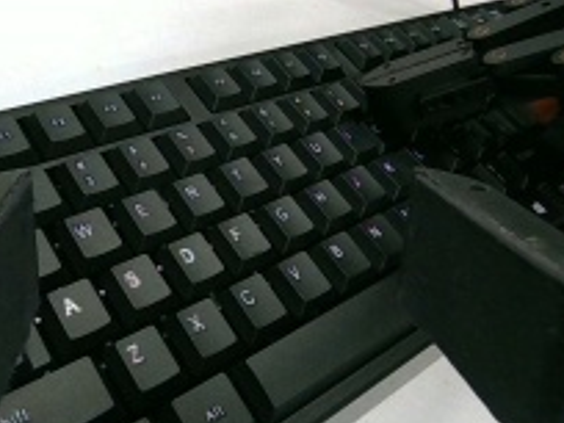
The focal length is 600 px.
need distance pixel (393,92) to pixel (338,161)
Use inches. Approximately 1.4 inches.
Pixel (214,396) and pixel (56,89): how much farther off is the second one, in inches? Approximately 2.6 inches.
What is the depth separation between pixel (17,371) and pixel (53,40), the farther of the two, in inches? Approximately 3.9 inches.
What distance separates pixel (501,360) from the camera, in inches? Approximately 3.4 inches.
Straight-line distance, pixel (17,371) to pixel (214,396), in inches? Approximately 1.9 inches.
Distance of pixel (53,40) relative to pixel (56,89), in inches? Approximately 1.2 inches.
What's the distance from my viewpoint to pixel (393,92), in inches? Approximately 9.1 inches.
Find the distance between pixel (338,161) and the camera. Use inches. Approximately 8.8 inches.
